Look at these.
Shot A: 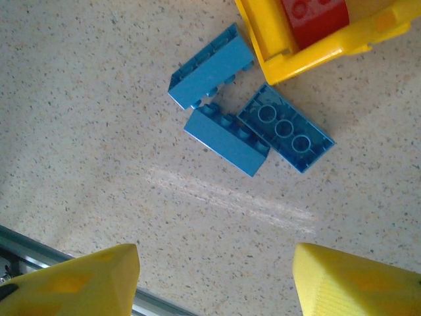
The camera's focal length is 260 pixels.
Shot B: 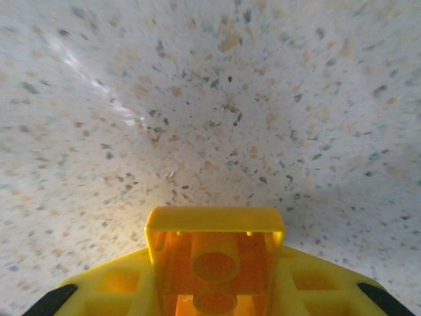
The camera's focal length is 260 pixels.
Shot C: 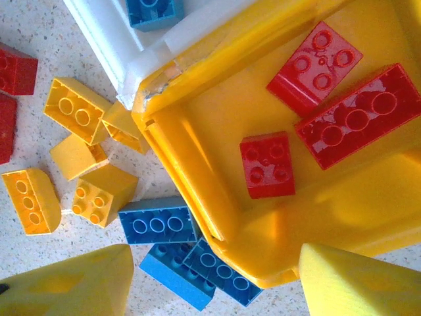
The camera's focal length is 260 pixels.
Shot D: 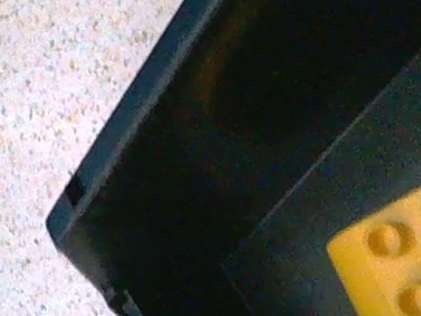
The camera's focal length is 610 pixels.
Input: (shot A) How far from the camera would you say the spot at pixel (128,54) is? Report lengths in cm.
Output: 22.6 centimeters
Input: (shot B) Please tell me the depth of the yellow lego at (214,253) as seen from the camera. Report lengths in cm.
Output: 7.1 centimeters
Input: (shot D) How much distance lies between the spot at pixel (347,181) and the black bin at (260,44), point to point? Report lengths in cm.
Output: 6.5 centimeters
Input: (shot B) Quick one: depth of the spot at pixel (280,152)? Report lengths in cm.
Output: 8.2 centimeters
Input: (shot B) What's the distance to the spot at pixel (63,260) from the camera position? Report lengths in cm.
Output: 10.8 centimeters
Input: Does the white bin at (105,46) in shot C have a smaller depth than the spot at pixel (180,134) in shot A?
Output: Yes
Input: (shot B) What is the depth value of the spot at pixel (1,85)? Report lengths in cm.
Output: 7.4 centimeters
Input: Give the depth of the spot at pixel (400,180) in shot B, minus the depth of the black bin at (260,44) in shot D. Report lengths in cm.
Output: -5.4 centimeters
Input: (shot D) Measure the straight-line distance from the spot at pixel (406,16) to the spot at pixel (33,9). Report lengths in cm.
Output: 20.5 centimeters
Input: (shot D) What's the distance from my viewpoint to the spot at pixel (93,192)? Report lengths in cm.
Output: 14.6 centimeters
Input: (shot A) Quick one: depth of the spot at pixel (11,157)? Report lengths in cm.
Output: 31.2 centimeters
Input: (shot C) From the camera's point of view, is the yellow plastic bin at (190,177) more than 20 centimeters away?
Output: No
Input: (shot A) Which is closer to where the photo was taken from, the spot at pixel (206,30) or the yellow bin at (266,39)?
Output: The yellow bin at (266,39)
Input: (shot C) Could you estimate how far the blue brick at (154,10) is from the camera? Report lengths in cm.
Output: 16.1 centimeters
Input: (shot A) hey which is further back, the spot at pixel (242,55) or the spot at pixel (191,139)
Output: The spot at pixel (191,139)
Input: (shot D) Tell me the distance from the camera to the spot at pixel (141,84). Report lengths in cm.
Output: 13.6 centimeters
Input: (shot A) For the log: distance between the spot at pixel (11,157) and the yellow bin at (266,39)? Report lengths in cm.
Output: 32.7 centimeters
